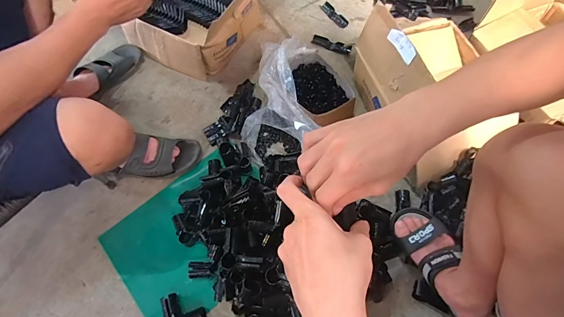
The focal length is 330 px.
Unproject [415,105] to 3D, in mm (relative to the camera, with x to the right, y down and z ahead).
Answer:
(132, -52, 319)

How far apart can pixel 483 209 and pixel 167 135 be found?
791 mm

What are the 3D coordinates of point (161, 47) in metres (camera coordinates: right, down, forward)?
(-0.357, -0.331, 0.996)

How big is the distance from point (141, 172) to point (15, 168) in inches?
13.95

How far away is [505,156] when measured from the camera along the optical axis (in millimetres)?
376

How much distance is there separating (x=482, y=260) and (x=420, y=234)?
185mm

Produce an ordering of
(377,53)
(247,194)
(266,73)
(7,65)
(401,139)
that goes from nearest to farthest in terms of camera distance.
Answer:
1. (401,139)
2. (7,65)
3. (247,194)
4. (377,53)
5. (266,73)

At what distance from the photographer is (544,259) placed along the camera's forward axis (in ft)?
1.251

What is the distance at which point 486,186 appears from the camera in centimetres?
41.8

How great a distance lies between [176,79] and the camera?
3.381 feet

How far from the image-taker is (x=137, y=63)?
1056mm

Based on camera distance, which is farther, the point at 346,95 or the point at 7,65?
the point at 346,95

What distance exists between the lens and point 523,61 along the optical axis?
1.027 ft

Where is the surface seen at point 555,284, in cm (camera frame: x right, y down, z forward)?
(33.2, 15.3, 38.8)

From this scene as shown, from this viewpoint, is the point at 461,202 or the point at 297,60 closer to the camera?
the point at 461,202

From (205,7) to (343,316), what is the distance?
0.986 metres

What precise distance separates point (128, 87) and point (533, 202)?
1.051 metres

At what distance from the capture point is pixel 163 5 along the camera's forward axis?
1.012 meters

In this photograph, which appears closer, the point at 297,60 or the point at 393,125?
the point at 393,125

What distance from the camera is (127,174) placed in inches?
34.41

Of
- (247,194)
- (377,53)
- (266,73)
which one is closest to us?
(247,194)

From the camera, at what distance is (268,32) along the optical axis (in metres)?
1.080

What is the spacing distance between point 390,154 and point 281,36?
0.869 meters
